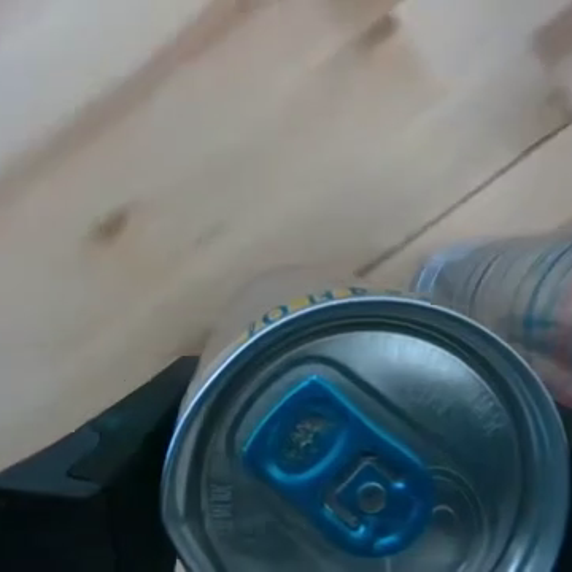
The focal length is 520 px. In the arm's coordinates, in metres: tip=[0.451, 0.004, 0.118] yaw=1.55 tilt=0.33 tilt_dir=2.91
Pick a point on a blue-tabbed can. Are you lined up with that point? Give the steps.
Blue-tabbed can: pixel (366, 453)
Going straight down, the gripper lands at: (330, 381)
Offset right in the image ≈ -0.003 m
Offset up in the image ≈ 0.000 m
Image right, in the arm's axes = (cos(yaw), sin(yaw)) = (cos(1.55), sin(1.55)) = (0.021, 1.000)
Image up, in the arm's axes = (-sin(yaw), cos(yaw)) = (-1.000, 0.021)
Move = offset right × image right + offset up × image up = -0.003 × (0.021, 1.000) + 0.000 × (-1.000, 0.021) = (0.000, -0.003) m
Target = tip + move = (0.451, 0.004) + (0.000, -0.003) = (0.451, 0.001) m
Distance to move = √(0.000² + (-0.003)²) = 0.003 m
Lined up (within 0.02 m)? 0.003 < 0.02, so yes
